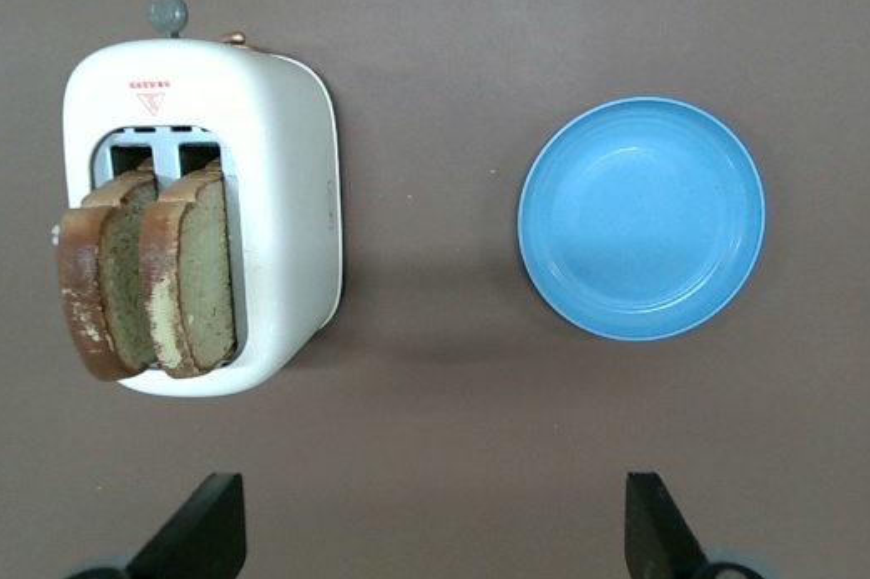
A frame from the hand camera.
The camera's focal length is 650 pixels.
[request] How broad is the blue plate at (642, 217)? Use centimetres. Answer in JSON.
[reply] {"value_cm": 19.8}
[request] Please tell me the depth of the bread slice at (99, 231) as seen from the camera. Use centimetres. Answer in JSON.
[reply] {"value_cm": 32.5}
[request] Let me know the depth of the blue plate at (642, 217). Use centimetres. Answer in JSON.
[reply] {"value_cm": 53.7}
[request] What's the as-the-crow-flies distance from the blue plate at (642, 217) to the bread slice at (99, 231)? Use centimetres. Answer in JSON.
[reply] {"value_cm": 39.0}
